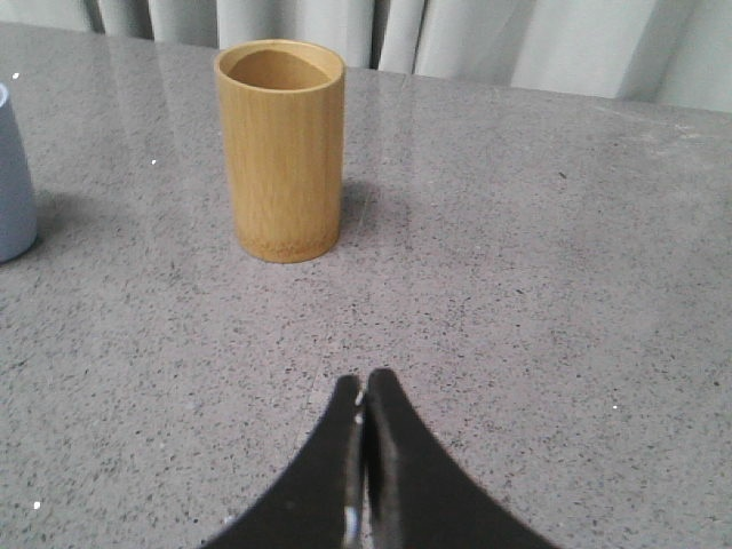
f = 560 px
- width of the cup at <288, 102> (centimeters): 7.5
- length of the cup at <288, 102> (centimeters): 14.9
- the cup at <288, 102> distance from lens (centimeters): 32.0
